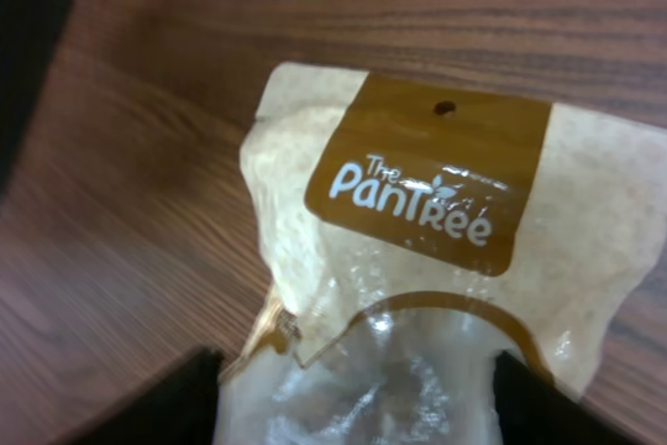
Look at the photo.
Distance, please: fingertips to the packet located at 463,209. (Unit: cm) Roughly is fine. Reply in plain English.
The packet located at 463,209 is located 7 cm from the end effector's fingertips.
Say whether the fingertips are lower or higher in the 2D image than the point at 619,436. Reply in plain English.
The fingertips are higher in the 2D image.
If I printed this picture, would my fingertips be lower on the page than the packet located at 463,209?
Yes.
